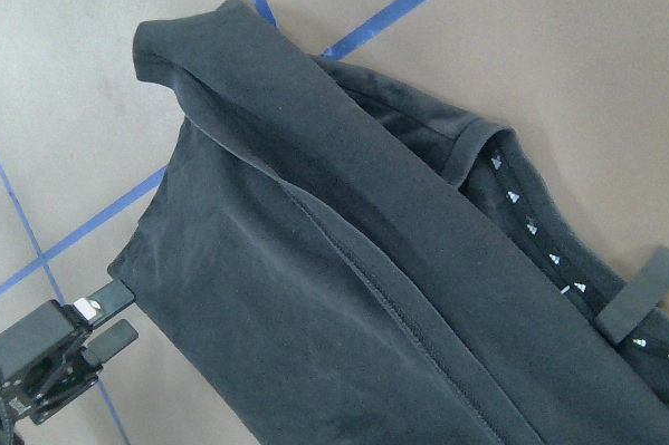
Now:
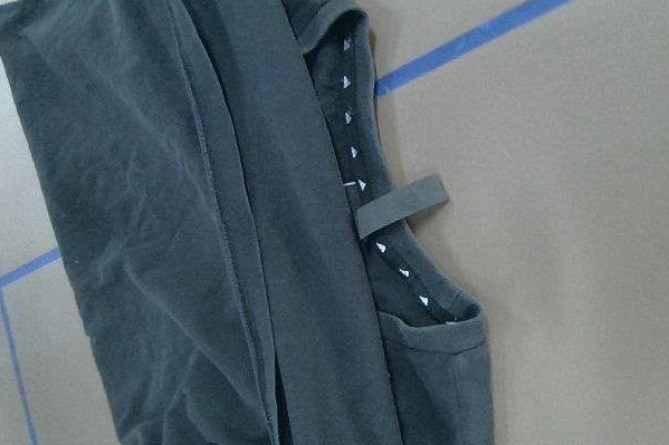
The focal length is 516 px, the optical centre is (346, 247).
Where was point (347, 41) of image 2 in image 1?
moved
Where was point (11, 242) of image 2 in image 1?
[47, 219]
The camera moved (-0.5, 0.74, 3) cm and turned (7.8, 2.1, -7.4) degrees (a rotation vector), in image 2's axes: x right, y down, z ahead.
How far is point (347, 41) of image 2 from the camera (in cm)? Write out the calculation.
Match in image 1: it moved, so can't triangulate
Depth by eye ≈ 29.3 cm
